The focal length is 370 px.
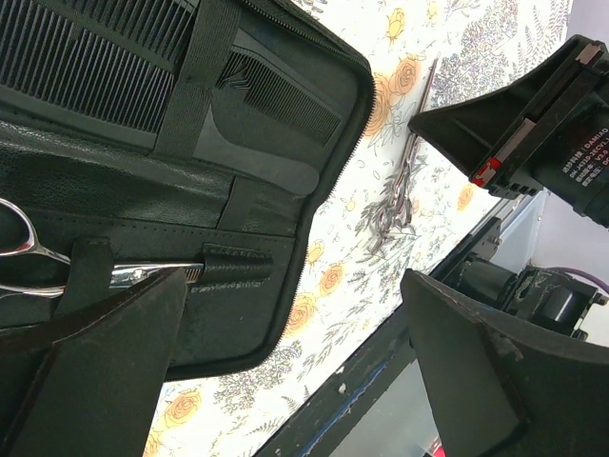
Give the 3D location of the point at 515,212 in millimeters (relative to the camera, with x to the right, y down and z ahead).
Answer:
(341, -30, 579)

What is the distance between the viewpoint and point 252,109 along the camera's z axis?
0.623 ft

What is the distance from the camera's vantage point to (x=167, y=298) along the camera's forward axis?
5.19 inches

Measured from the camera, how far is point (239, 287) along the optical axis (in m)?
0.235

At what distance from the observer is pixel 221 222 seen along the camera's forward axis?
21.3 centimetres

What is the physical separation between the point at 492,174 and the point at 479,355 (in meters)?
0.183

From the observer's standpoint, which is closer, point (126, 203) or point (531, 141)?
point (126, 203)

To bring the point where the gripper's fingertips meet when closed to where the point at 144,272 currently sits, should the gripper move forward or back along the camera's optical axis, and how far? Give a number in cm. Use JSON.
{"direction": "forward", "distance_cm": 3.4}

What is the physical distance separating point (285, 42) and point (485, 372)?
16.5cm

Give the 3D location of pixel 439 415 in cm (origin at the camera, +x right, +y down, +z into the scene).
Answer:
(4.3, 5.6, 11.2)

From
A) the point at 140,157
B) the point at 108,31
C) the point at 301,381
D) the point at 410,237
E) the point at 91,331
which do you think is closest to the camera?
the point at 91,331

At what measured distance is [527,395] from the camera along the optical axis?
7.0cm

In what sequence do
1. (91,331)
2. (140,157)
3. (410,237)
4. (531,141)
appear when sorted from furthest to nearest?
(410,237), (531,141), (140,157), (91,331)

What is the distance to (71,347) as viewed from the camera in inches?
2.96

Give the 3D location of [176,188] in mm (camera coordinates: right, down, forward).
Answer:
(-60, -22, 187)

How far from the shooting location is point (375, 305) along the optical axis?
1.250 feet

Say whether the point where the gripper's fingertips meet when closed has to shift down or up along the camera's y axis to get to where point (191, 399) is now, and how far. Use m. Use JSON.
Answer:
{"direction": "down", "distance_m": 0.097}

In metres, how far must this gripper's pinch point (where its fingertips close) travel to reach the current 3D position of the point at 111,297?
0.067

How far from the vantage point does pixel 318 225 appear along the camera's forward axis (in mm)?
279

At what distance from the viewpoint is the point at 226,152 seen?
191mm

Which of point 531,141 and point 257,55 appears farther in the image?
point 531,141

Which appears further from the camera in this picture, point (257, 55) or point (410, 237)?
point (410, 237)

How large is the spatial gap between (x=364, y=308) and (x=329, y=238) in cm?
11.3

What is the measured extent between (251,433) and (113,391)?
0.855 feet

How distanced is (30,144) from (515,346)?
169 mm

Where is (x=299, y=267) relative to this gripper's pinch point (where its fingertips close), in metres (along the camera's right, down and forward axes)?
(0.003, 0.007, 0.113)

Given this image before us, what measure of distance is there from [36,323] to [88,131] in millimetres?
87
